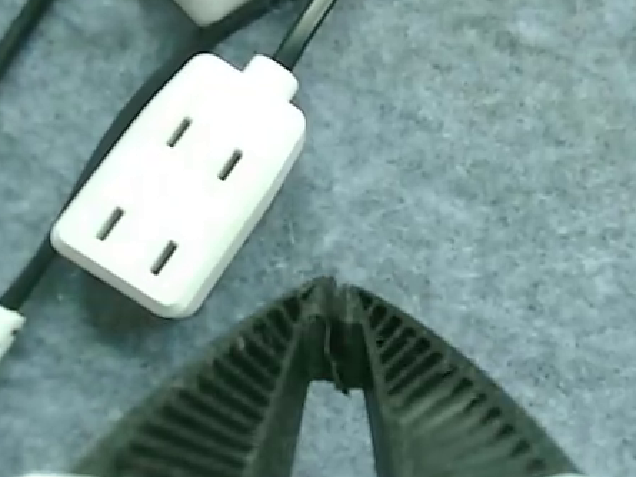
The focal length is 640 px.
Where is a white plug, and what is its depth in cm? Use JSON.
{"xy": [169, 207], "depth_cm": 12.3}
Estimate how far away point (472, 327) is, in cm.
14.8
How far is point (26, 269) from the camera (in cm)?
13.0
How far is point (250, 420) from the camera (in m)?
0.086
